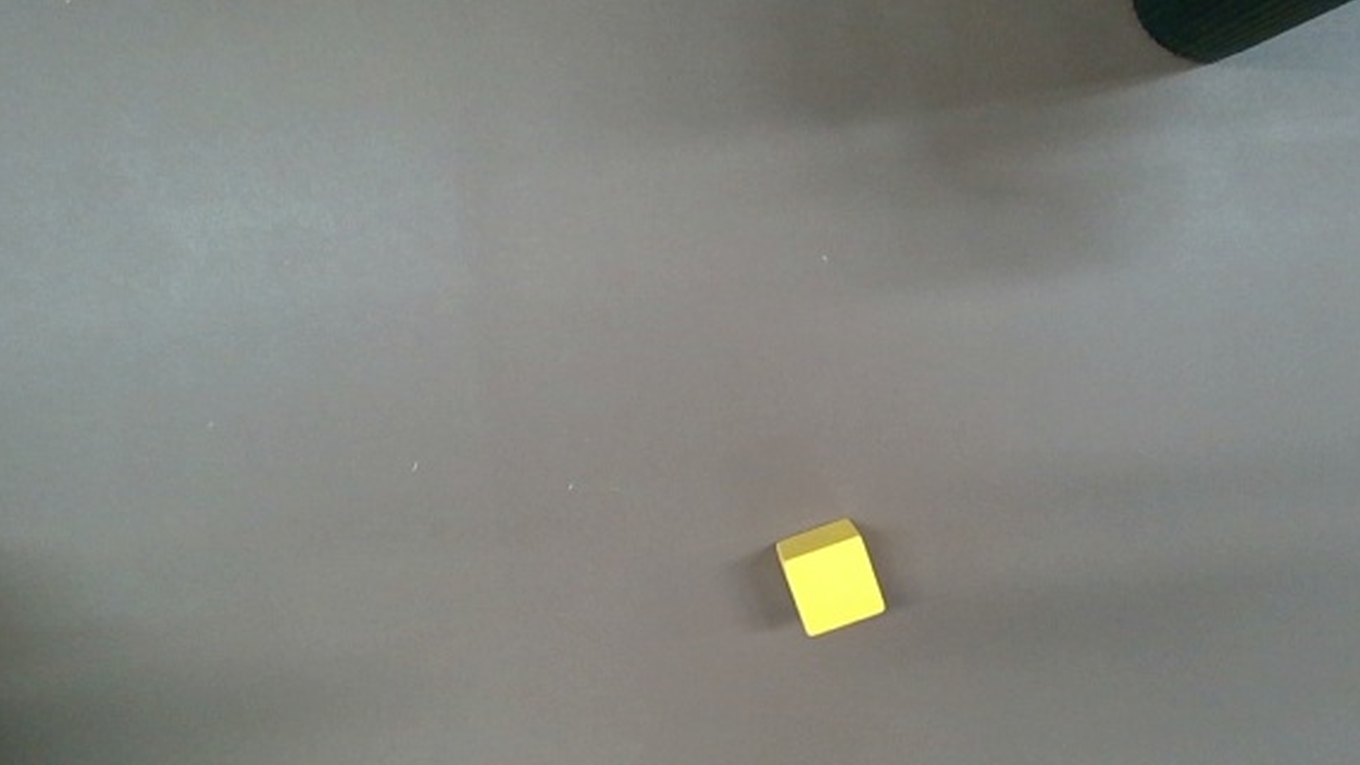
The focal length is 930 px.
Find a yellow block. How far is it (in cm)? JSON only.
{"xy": [832, 580], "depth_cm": 54.5}
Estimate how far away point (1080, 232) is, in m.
0.55
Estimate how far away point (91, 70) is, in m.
0.54
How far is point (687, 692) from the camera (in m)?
0.60
